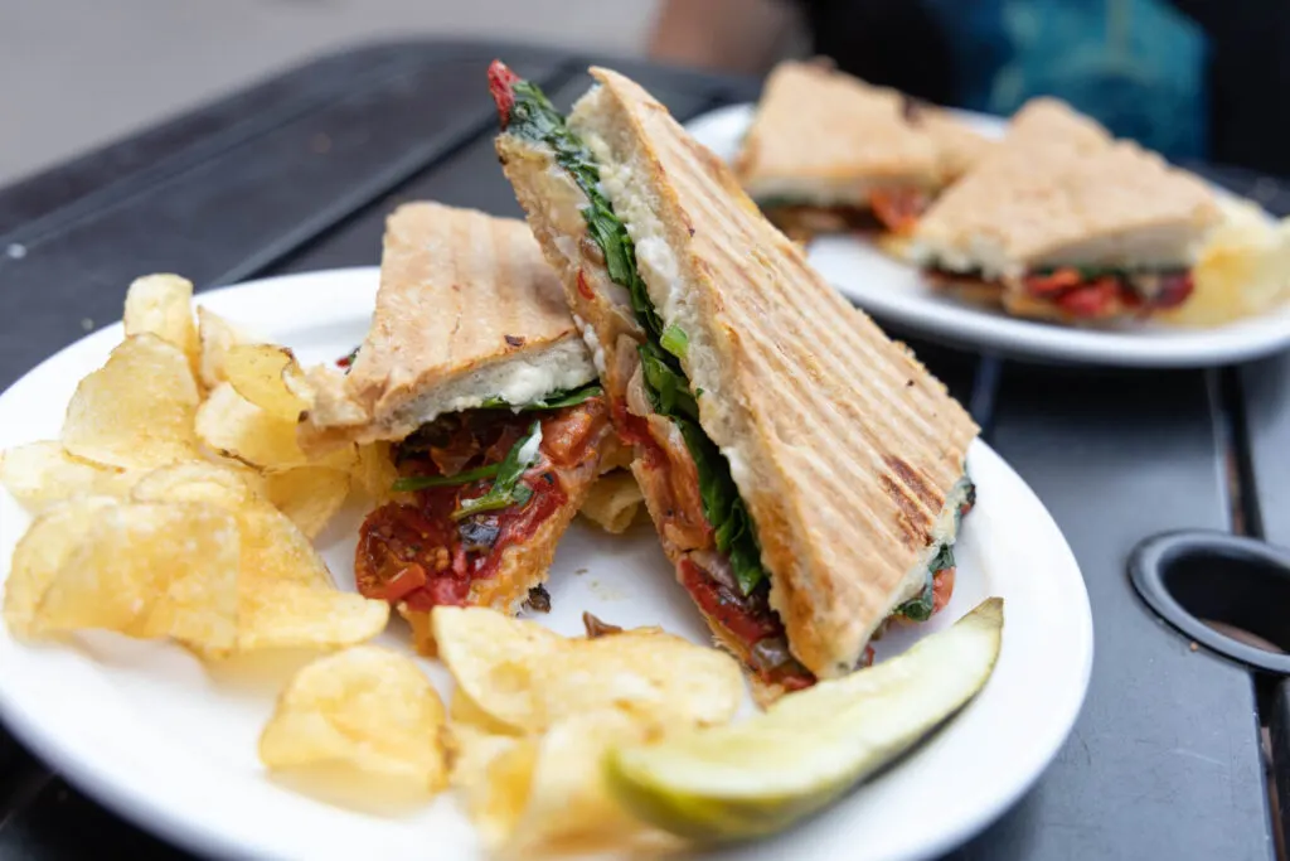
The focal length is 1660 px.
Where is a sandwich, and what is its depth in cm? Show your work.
Location: (742, 387)
Edges: (504, 67), (887, 620)
Size in pixels = √((887 − 504)² + (620 − 67)²) = 673 px
Real size ≈ 15.3 cm
Depth = focal length × real size / size in pixels = 1660 × 15.3 / 673 = 37.7 cm
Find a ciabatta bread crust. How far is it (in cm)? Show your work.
Location: (450, 329)
Edges: (304, 440), (543, 260)
Size in pixels = √((543 − 304)² + (440 − 260)²) = 299 px
Real size ≈ 6.9 cm
Depth = focal length × real size / size in pixels = 1660 × 6.9 / 299 = 38.3 cm
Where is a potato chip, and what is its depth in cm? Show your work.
Location: (582, 671)
Edges: (440, 653), (742, 692)
Size in pixels = √((742 − 440)² + (692 − 653)²) = 305 px
Real size ≈ 5.7 cm
Depth = focal length × real size / size in pixels = 1660 × 5.7 / 305 = 31.0 cm
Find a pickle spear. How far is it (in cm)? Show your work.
Location: (806, 741)
Edges: (636, 814), (997, 656)
Size in pixels = √((997 − 636)² + (814 − 656)²) = 394 px
Real size ≈ 6.7 cm
Depth = focal length × real size / size in pixels = 1660 × 6.7 / 394 = 28.2 cm
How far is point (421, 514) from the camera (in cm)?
37.7
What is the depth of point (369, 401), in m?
0.347
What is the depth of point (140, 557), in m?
0.305
